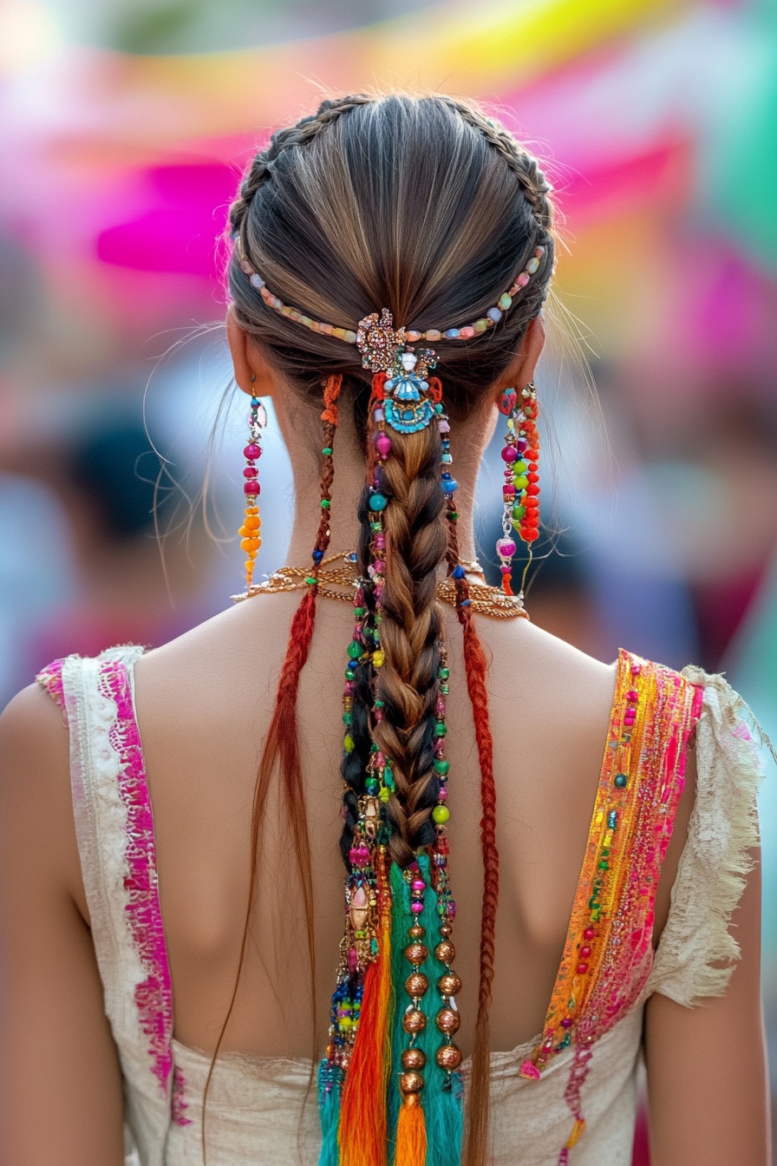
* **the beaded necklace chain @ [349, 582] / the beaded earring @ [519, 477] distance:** 128 millimetres
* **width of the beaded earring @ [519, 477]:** 17 millimetres
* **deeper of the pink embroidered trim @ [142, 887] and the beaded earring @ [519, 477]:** the beaded earring
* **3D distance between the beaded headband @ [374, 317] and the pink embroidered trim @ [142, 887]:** 271 millimetres
